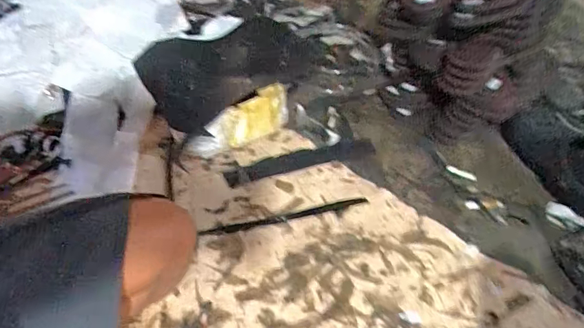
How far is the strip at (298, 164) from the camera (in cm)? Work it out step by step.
Edge pixels: (225, 179), (372, 144)
True size ≈ 24.7 cm
Size in the image = √((372 - 225)² + (179 - 144)²) = 151 px
Focal length ≈ 420 px
Distance from the camera = focal length · true size / size in the image = 420 · 24.7 / 151 = 68.7 cm
